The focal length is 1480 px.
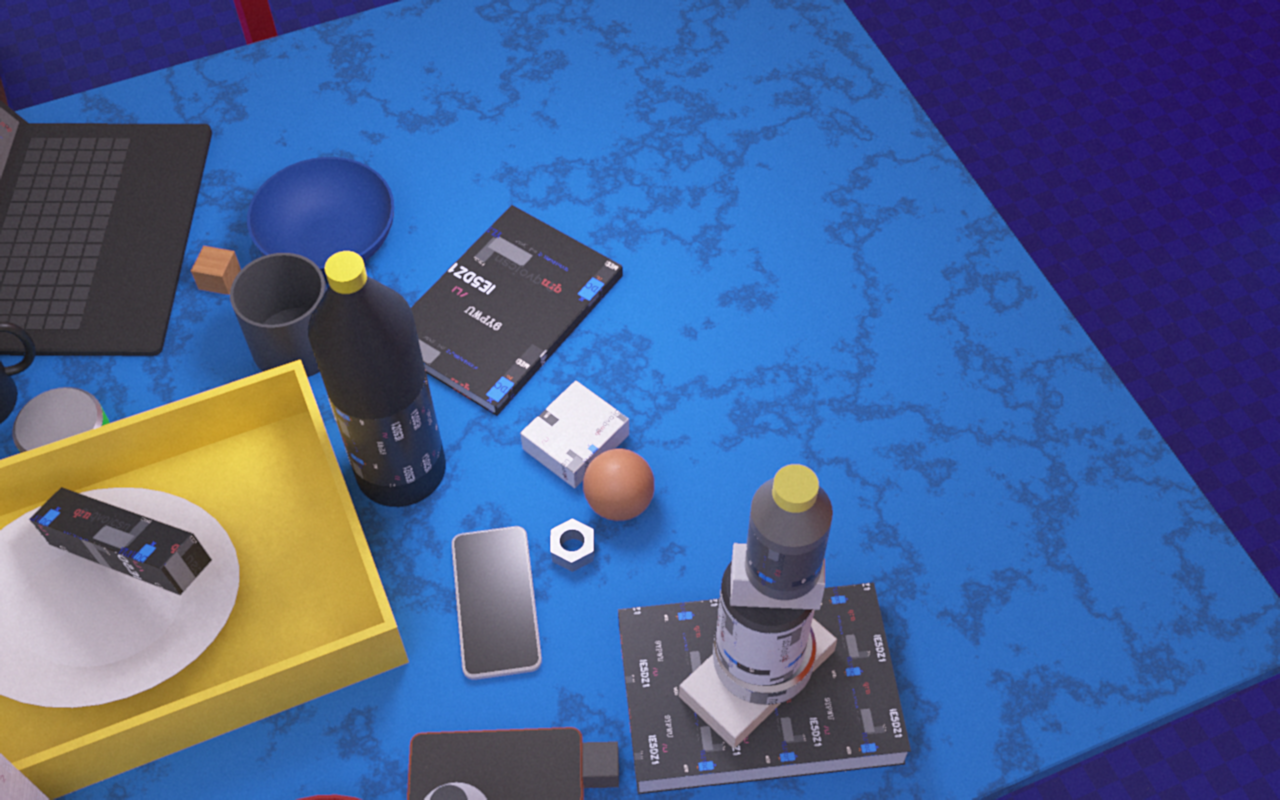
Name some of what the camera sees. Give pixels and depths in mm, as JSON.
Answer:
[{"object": "bottle", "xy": [788, 534], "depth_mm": 999}, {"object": "book", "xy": [795, 734], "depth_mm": 1240}]

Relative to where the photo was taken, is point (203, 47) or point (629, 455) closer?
point (629, 455)

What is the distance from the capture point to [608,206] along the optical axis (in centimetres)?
160.3

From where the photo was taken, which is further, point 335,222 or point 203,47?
point 203,47

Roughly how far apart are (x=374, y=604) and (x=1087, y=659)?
0.64m

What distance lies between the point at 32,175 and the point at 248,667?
2.154ft

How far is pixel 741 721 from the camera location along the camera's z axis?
4.004 ft

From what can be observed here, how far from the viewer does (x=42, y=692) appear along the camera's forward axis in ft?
4.04

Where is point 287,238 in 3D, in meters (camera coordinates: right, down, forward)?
(-0.376, -0.172, 1.574)

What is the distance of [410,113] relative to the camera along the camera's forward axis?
1682 millimetres

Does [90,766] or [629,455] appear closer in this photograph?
[90,766]

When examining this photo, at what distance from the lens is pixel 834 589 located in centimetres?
131.4

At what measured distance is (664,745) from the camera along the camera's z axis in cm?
123.6

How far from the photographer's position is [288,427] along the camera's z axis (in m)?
1.45

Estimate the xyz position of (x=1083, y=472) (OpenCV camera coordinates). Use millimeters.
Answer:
(426, 70, 1416)

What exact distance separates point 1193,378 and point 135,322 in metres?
1.68

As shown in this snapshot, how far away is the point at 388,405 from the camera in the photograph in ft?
4.13

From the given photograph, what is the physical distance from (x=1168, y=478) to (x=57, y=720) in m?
1.04
